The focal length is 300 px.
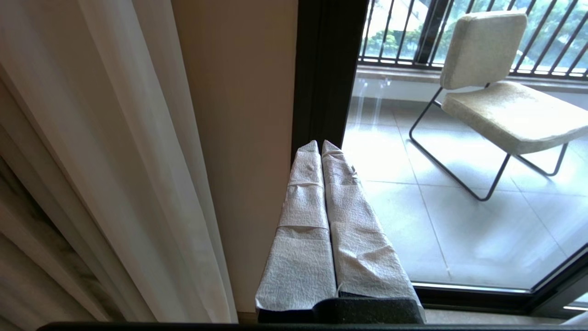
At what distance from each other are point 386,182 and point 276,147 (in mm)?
1263

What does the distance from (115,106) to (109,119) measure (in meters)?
0.019

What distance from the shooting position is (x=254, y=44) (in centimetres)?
41.5

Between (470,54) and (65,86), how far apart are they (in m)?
1.817

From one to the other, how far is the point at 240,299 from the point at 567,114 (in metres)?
1.832

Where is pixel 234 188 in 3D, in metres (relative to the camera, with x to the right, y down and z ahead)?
(-0.121, 0.026, 0.602)

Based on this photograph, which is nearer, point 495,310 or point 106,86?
point 106,86

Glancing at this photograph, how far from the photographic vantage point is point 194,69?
1.445 ft

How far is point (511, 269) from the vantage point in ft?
4.350

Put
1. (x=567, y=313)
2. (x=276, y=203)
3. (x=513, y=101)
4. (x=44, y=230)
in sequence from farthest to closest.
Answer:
(x=513, y=101)
(x=567, y=313)
(x=276, y=203)
(x=44, y=230)

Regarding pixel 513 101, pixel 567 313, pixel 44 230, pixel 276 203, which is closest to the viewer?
pixel 44 230

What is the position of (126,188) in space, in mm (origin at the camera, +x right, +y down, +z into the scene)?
(-218, 17, 387)

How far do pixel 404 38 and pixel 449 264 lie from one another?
1.490 metres

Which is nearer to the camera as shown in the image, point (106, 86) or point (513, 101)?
point (106, 86)

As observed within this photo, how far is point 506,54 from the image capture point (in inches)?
66.68

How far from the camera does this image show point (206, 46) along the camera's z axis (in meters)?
0.418

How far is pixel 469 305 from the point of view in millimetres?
1162

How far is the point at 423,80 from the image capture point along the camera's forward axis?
6.812 feet

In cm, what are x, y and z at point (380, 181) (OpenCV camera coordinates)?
(46.8, 3.4, 167.4)

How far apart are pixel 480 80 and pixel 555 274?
1.131 meters

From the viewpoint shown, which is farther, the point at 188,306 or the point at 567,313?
the point at 567,313

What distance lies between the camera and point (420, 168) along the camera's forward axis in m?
1.765

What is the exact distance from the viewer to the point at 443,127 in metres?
1.900
